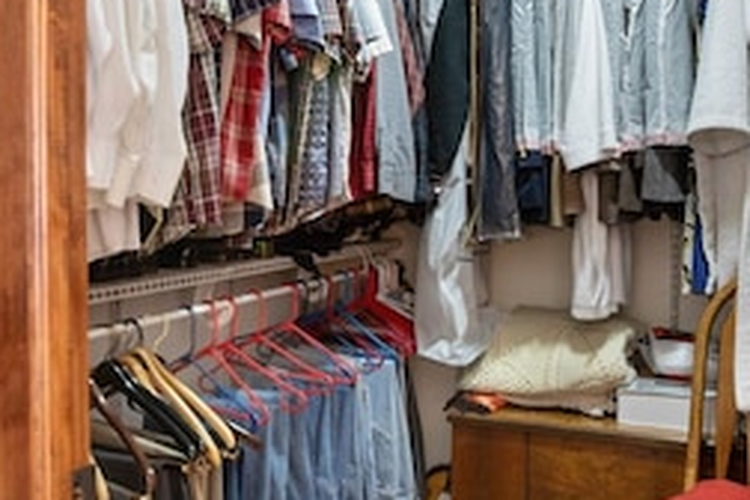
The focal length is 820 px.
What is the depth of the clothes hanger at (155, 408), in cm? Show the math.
Edge pixels: (99, 364), (215, 455)
Real size ~ 25.7 cm
Size in pixels = sqrt((215 - 99)**2 + (455 - 364)**2) = 147 px
Distance from the camera = focal length * real size / size in pixels = 820 * 25.7 / 147 = 143.4 cm
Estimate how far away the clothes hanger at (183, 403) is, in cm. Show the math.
Edge pixels: (135, 348), (232, 456)
Real size ~ 26.2 cm
Size in pixels = sqrt((232 - 135)**2 + (456 - 348)**2) = 145 px
Distance from the camera = focal length * real size / size in pixels = 820 * 26.2 / 145 = 148.2 cm
